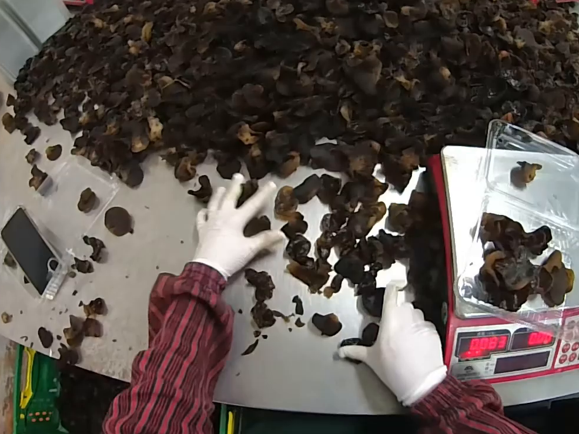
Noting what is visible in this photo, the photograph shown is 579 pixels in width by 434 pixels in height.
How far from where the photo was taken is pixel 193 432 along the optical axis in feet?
1.058

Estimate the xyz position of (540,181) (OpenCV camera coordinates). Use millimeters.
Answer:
(342, -47, 405)

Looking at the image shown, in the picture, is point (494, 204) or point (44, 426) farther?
point (44, 426)

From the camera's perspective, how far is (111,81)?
2.188ft

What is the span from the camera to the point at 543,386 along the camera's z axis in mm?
376

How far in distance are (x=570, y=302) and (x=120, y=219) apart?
0.667 meters

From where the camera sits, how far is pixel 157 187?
573mm

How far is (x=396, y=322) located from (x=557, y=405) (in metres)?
0.777

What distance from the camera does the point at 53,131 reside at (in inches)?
27.00

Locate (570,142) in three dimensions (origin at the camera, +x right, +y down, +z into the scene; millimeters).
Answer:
(488, -128, 481)

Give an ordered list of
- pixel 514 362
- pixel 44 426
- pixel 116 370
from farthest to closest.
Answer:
1. pixel 44 426
2. pixel 116 370
3. pixel 514 362

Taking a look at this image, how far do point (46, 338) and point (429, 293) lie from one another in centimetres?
62.4

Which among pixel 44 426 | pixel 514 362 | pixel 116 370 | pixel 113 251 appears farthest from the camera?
pixel 44 426

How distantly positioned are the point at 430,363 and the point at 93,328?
1.578 ft

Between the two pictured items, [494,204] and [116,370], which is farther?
[116,370]

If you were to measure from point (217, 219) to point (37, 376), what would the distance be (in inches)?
32.44

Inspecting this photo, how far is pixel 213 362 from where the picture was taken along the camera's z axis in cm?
42.2

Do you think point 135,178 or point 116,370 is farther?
point 135,178

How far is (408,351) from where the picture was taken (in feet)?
1.215

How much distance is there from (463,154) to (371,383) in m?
0.325

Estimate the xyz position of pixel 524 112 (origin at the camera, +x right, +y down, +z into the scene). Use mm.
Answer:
(376, -168, 474)

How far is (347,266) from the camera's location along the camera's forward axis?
1.598ft

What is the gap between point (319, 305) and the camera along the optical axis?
48.1 cm
